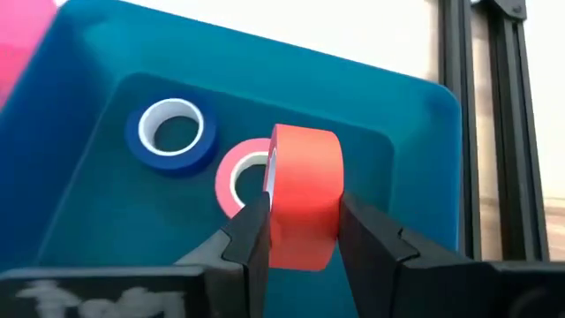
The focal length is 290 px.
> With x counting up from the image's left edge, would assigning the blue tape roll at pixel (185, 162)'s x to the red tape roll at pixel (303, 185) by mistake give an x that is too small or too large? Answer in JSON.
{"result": "too small"}
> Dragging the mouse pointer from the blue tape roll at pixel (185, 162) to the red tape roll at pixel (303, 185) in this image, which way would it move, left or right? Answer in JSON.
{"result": "right"}
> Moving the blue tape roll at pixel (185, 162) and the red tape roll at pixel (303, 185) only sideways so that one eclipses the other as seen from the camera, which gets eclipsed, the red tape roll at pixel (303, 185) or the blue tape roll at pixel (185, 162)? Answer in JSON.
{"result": "the blue tape roll"}
